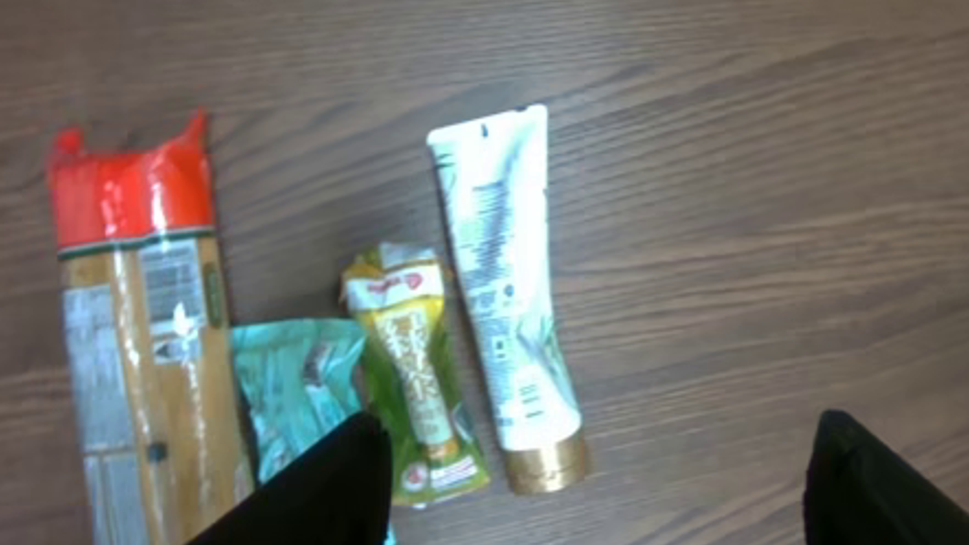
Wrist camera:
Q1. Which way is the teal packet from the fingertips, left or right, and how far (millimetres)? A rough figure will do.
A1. Best guess: 153 mm left.

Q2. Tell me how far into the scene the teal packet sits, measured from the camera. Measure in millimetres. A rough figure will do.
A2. I'd estimate 369 mm.

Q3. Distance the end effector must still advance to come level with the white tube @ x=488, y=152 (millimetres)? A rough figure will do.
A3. 313 mm along the approach axis.

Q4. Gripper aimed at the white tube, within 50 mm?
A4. no

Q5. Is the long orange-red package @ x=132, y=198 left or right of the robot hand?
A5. Left.

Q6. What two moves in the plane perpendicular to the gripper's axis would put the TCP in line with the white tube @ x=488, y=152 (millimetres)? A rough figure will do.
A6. The gripper should go 57 mm left and 86 mm down.

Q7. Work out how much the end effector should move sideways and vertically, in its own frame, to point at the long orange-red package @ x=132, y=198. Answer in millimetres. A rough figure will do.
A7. Shift 224 mm left and 81 mm down.

